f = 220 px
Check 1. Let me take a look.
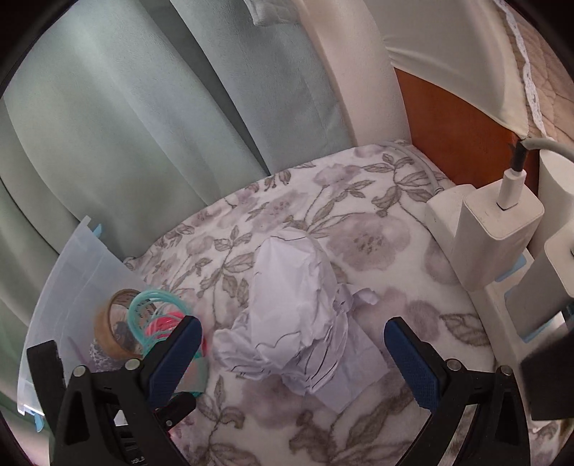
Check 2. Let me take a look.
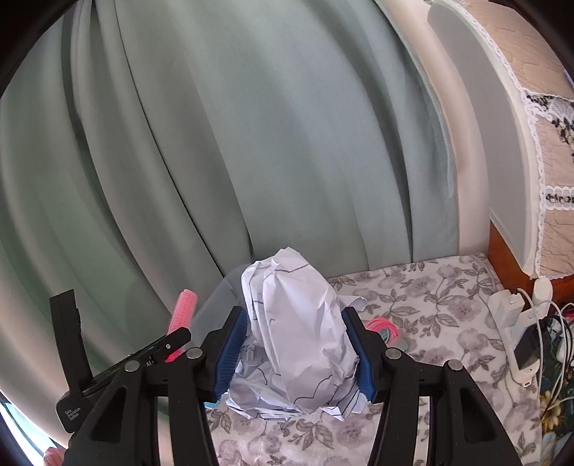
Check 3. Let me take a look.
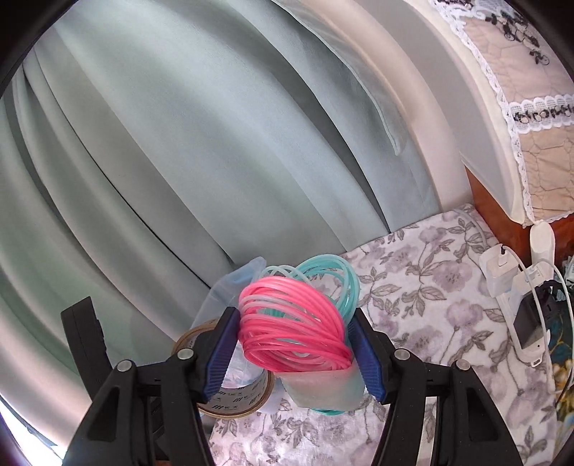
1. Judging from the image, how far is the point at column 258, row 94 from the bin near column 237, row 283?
41.7cm.
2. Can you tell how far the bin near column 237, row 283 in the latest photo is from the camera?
52.9cm.
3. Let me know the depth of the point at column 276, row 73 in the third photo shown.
26.9cm.
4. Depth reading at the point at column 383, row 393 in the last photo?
5.9cm.
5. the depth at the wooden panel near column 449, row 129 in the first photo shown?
13.6cm.
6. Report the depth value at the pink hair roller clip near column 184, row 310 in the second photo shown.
24.3cm.
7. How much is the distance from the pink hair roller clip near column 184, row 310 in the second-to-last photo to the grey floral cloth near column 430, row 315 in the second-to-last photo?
42.3cm.
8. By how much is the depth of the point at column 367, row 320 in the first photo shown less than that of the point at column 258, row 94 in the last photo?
14.5cm.
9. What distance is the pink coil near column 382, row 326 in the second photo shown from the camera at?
34.4cm.
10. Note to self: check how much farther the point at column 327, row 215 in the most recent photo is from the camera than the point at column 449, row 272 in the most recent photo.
14.0cm.
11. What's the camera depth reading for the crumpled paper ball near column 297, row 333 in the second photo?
9.0cm.
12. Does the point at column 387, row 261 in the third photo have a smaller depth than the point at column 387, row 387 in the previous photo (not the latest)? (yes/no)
No.
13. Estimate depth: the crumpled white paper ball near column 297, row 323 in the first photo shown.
8.3cm.
